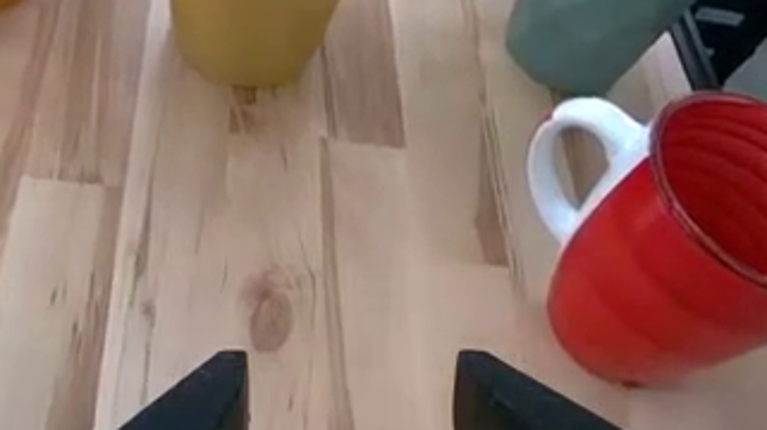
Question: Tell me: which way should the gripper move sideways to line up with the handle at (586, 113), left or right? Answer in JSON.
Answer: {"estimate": "right"}

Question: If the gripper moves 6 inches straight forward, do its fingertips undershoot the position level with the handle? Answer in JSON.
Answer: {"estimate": true}

